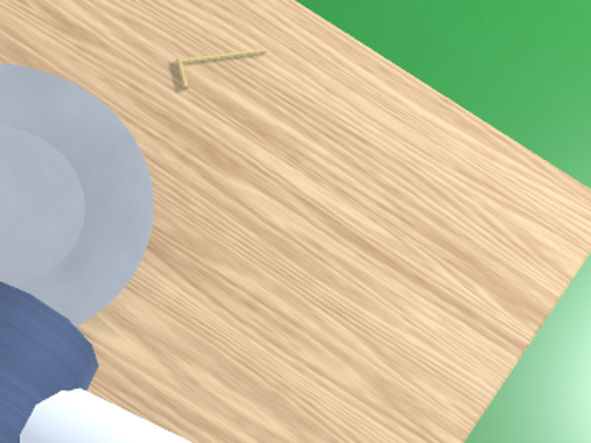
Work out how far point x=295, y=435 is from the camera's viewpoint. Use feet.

about 4.3ft

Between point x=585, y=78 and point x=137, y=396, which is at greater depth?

point x=585, y=78

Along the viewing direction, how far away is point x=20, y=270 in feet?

about 4.4ft

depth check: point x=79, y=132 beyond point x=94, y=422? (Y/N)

Y

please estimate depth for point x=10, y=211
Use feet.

about 4.5ft

